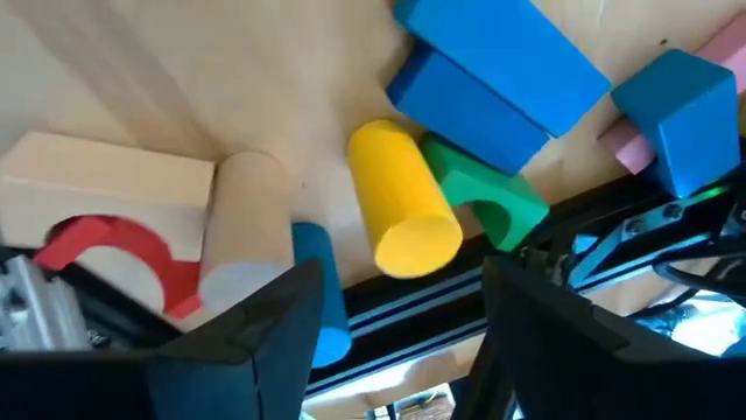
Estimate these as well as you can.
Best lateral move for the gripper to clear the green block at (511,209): left.
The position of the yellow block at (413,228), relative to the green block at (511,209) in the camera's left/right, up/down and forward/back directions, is 5.0 centimeters left, 0.6 centimeters down and 4.6 centimeters back.
